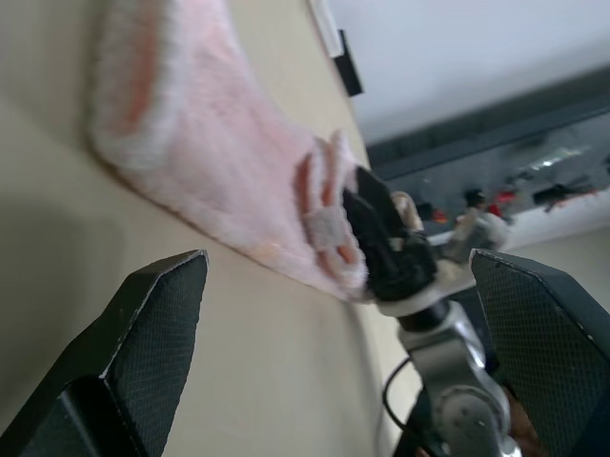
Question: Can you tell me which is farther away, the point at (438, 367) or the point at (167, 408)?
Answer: The point at (438, 367).

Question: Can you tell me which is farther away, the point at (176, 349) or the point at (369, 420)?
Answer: The point at (369, 420).

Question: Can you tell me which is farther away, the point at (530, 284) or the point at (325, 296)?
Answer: The point at (325, 296).

